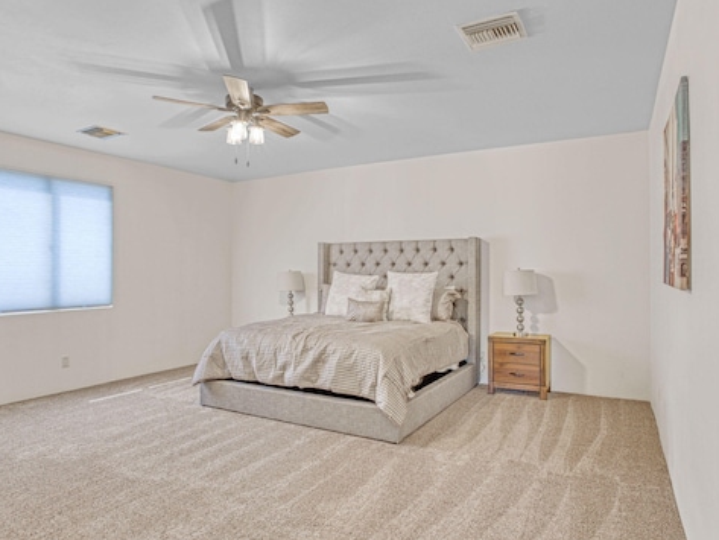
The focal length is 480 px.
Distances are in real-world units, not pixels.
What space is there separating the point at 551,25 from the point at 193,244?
499 cm

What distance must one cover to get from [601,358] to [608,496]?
227cm

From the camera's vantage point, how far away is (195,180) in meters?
6.30

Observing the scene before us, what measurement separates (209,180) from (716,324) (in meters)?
6.05

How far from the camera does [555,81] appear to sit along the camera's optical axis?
3314 millimetres

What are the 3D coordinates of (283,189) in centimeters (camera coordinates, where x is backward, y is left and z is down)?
(-644, 102, -108)

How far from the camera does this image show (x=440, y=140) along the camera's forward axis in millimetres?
4799

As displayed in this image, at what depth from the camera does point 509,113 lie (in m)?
3.98

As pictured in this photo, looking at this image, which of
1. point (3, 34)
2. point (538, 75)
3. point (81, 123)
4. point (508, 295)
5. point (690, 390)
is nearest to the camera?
point (690, 390)

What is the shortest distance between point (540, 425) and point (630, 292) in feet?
5.33

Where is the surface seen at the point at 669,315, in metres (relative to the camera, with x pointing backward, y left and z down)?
(-2.76, -1.74, 0.26)

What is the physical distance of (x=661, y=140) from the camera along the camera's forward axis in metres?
3.19

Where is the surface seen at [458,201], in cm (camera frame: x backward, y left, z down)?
(-530, -107, -75)

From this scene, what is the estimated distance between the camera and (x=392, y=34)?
8.69ft

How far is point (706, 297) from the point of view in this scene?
1.68 m

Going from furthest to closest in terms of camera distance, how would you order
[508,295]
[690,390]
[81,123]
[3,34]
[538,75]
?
[508,295], [81,123], [538,75], [3,34], [690,390]

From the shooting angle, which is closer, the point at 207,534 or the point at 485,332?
the point at 207,534

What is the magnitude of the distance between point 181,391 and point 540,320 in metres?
3.69

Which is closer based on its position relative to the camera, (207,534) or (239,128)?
(207,534)

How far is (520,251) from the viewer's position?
5.00 metres

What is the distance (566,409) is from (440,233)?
7.21 ft

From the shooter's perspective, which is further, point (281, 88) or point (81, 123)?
point (81, 123)

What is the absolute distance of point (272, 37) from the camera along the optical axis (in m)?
2.65
